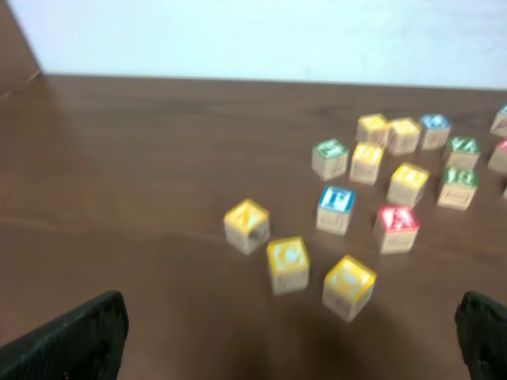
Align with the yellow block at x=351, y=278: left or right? right
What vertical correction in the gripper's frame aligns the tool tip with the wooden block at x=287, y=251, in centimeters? down: 9.7
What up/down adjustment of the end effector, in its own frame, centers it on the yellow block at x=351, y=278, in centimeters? down: 10.5
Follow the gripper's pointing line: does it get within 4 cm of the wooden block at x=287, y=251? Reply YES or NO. NO
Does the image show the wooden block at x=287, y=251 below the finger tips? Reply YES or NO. NO
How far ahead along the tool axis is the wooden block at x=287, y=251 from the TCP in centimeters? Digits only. 16.0
